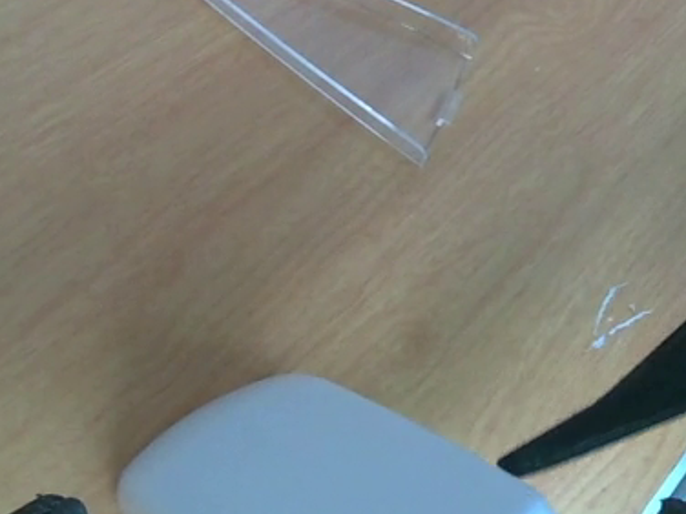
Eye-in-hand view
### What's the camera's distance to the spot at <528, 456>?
Around 15.5 cm

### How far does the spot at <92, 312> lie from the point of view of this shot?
Around 29.4 cm

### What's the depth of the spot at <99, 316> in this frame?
Around 29.4 cm

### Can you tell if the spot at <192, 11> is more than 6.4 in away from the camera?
Yes

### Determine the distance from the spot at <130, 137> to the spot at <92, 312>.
Around 8.0 cm

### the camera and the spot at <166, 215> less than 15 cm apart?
No

